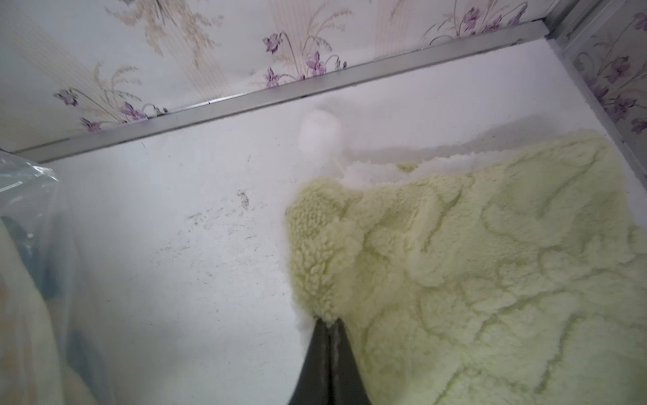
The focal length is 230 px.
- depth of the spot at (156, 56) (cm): 24
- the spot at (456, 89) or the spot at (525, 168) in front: spot at (525, 168)
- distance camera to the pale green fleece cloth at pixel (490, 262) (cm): 15
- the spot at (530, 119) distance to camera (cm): 23
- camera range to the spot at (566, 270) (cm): 15
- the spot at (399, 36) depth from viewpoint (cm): 28
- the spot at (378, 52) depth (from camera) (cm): 29
